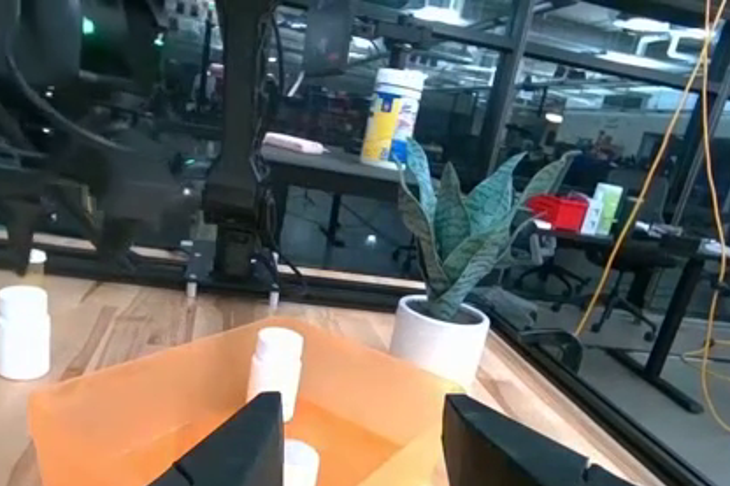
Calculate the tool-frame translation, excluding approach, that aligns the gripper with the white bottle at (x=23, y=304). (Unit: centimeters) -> 24.1cm to the left; 9.2cm down
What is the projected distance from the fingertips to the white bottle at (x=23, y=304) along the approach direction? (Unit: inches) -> 12.8in
